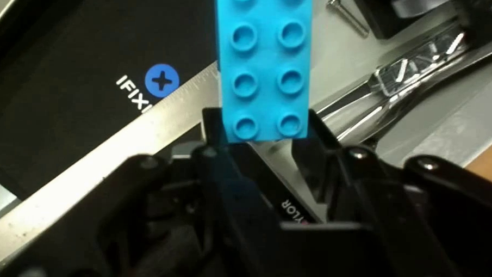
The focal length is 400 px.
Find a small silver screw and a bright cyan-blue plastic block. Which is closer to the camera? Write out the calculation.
Small silver screw: at (348, 14), depth ≈ 25.5 cm
Bright cyan-blue plastic block: at (267, 50), depth ≈ 14.0 cm
Compare the depths: 14.0 < 25.5
Closer: bright cyan-blue plastic block
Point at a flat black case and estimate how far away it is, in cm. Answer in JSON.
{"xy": [58, 72], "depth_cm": 26.8}
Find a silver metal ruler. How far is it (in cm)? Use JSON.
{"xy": [74, 176], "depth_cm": 27.3}
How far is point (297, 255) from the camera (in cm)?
7.8
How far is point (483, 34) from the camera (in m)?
0.241
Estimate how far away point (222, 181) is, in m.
0.104
